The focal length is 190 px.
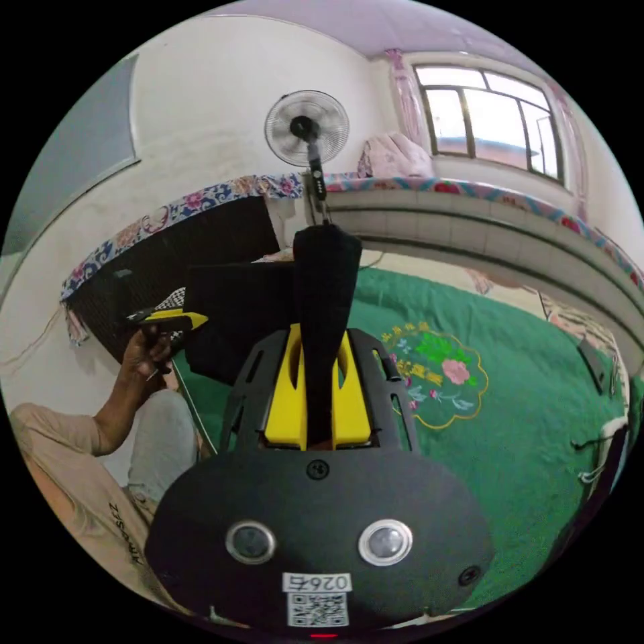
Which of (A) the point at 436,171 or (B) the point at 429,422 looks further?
(A) the point at 436,171

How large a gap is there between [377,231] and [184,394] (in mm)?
1442

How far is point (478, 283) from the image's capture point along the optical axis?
541 mm

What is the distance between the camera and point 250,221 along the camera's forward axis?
1051 millimetres

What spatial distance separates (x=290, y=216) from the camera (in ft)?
4.494

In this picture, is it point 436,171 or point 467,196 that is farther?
point 436,171

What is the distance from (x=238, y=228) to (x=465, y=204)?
53.92 inches

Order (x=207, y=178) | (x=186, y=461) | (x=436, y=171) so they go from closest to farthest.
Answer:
(x=186, y=461) < (x=207, y=178) < (x=436, y=171)

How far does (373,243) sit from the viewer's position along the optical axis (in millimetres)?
1314

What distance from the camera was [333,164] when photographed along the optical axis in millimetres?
1525

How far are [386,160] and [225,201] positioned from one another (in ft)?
5.818

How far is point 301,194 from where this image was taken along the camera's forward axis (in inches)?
50.06

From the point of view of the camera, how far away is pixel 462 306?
45.3cm

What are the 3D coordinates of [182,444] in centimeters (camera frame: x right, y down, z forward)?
(-30.6, 25.6, 29.3)

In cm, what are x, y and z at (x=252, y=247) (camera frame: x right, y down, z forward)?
(-46.9, -52.5, 113.8)

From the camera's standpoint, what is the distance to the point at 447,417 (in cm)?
27.2

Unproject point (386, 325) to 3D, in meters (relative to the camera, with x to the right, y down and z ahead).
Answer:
(0.166, -0.004, 0.484)

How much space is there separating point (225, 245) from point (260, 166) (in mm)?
650

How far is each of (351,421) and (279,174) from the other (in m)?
1.595

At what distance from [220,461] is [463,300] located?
63.0 centimetres

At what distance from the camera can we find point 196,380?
0.441 meters

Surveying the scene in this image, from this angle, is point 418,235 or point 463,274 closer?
point 463,274

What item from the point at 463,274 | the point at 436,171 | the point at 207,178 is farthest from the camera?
the point at 436,171
